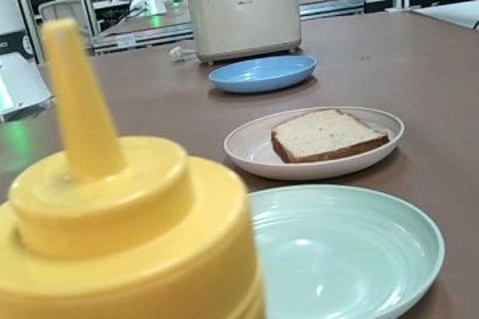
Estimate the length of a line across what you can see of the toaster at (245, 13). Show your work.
Actual size ≈ 24.0 cm
Edge pixels: (192, 22), (297, 5)
Size in the image = √((297 - 192)² + (22 - 5)²) = 106 px
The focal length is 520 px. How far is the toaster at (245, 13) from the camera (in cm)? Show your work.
Distance from the camera = focal length × actual size / size in the image = 520 × 24.0 / 106 = 117.7 cm
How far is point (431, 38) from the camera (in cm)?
111.9
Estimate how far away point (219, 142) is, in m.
0.682
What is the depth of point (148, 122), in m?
0.827
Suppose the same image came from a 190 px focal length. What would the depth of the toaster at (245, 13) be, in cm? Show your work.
Distance from the camera = focal length × actual size / size in the image = 190 × 24.0 / 106 = 43.0 cm
